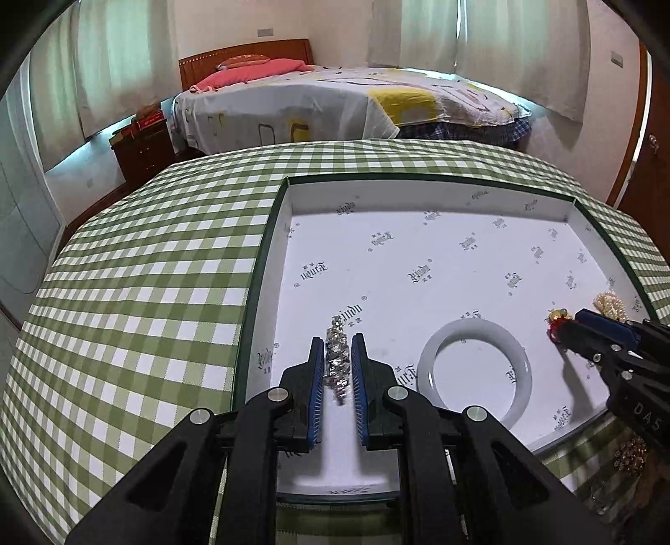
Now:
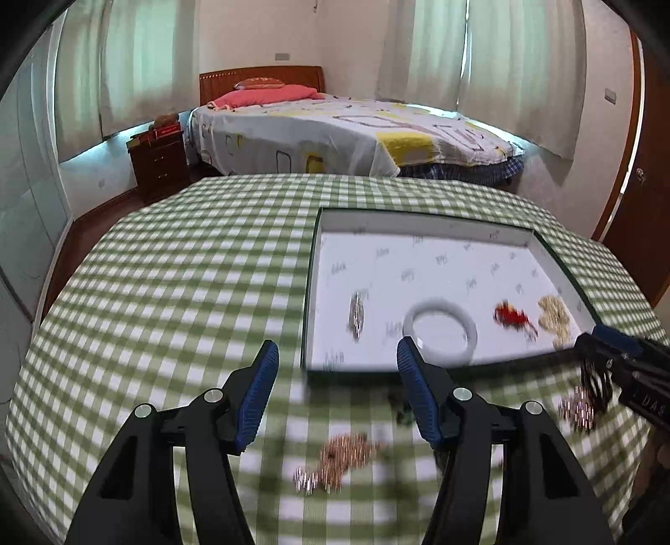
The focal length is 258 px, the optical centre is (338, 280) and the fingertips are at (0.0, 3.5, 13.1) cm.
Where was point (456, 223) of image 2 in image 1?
[479, 189]
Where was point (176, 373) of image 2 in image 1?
[115, 401]
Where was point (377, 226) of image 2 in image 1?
[372, 199]
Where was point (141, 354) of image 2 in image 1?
[86, 377]
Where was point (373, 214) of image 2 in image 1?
[366, 180]
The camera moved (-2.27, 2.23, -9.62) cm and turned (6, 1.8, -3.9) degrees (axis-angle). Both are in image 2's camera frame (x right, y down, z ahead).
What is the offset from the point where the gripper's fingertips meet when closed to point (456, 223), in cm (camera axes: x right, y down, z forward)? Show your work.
In image 1: (479, 189)
Lens distortion: too large to triangulate
Depth ~ 31.3 cm
Right of the camera ~ 15.8 cm
Down from the camera ~ -7.7 cm
Offset = (right, down, depth) - fingertips = (15.8, -7.7, 31.3) - (0.0, 3.5, 13.1) = (15.8, -11.2, 18.2) cm
If I closed now, would that point be between the fingertips? no
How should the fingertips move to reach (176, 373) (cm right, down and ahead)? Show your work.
In image 1: (115, 401)
Lens distortion: too large to triangulate
Depth ~ 17.1 cm
Right of the camera ~ -13.4 cm
Down from the camera ~ 7.6 cm
Offset = (right, down, depth) - fingertips = (-13.4, 7.6, 17.1) - (0.0, 3.5, 13.1) = (-13.4, 4.1, 4.0) cm
If I closed now, would that point be between the fingertips? no
